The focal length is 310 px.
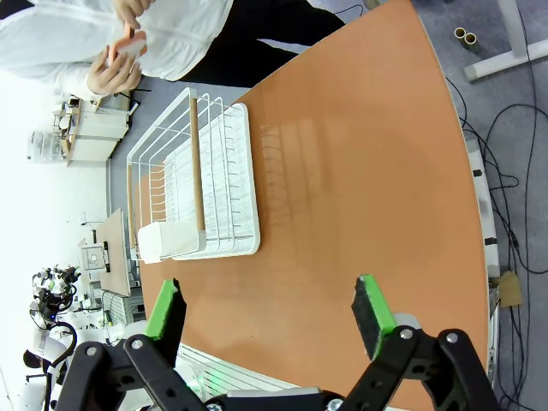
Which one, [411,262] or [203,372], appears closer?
[411,262]

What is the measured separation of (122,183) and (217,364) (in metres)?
3.90

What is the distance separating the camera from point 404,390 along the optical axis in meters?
0.36

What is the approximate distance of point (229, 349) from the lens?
68.0 centimetres

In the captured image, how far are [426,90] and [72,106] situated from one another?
14.622ft

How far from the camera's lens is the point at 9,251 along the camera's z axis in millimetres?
3188

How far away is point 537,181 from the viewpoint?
789mm

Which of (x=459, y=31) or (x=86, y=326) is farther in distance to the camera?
(x=86, y=326)

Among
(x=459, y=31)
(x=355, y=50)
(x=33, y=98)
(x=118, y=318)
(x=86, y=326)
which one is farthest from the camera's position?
(x=33, y=98)

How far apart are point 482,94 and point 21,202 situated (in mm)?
5112

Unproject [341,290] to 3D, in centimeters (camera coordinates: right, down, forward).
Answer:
(10.1, 12.0, 45.3)

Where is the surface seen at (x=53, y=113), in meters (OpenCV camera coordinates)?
(-3.356, -1.492, 3.664)

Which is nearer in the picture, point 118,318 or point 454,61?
point 454,61

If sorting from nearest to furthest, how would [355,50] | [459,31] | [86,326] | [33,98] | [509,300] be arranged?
[355,50] < [509,300] < [459,31] < [86,326] < [33,98]

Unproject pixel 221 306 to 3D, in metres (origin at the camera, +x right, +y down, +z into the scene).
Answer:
(-0.127, 0.224, 0.706)

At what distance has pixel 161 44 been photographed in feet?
2.13

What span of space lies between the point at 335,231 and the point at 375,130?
0.16 m

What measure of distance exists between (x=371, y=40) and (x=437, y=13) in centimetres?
102.6

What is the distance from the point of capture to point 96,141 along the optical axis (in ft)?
12.93

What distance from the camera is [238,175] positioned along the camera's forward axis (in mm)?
630

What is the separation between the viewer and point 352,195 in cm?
44.2

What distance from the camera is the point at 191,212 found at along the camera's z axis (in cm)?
80.8

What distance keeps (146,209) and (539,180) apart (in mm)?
1440
